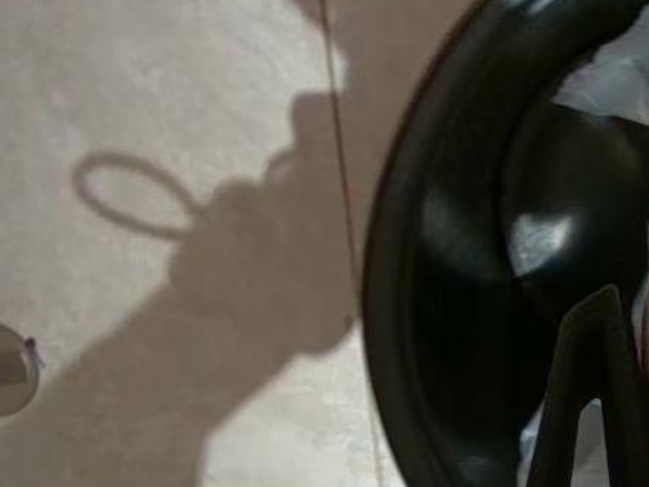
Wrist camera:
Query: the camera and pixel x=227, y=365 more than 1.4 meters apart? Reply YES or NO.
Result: NO
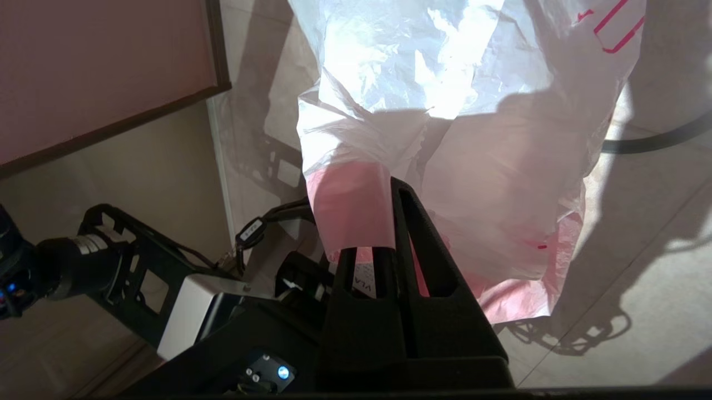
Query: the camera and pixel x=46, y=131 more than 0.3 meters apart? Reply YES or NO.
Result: YES
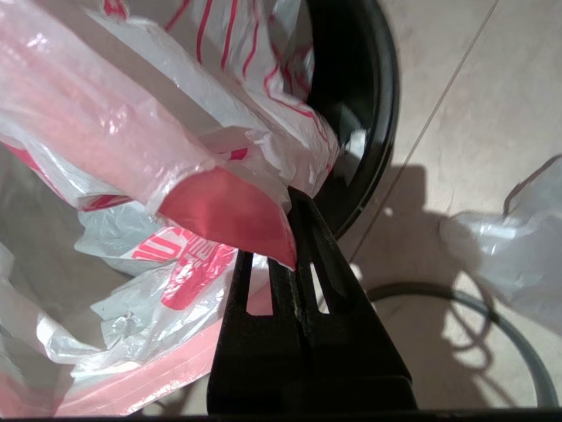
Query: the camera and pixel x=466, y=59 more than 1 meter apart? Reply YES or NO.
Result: NO
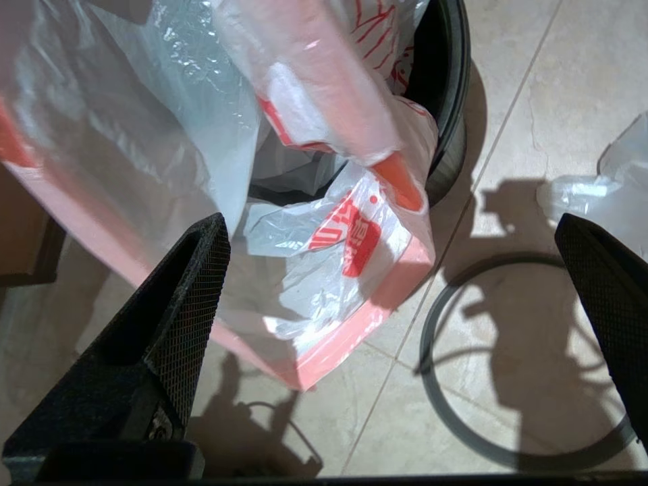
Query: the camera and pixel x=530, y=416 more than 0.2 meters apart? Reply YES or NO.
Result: YES
